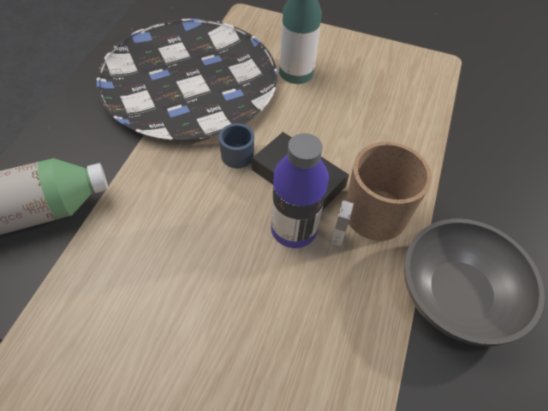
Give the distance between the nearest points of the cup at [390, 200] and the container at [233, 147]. ~12.2cm
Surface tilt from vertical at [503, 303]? ~66 deg
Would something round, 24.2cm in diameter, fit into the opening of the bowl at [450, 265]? no
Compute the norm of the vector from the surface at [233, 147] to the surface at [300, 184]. ~14.4cm
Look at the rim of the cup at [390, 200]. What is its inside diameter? ~7.0cm
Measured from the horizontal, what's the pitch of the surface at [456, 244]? ~33 deg
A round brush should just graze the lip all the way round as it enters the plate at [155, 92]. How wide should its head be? ~23.2cm
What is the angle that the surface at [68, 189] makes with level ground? ~58 deg
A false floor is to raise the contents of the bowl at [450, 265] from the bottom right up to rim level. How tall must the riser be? ~3.0cm
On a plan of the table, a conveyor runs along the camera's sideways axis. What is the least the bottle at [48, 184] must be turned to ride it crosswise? ~66 deg
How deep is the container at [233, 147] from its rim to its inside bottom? ~3.1cm
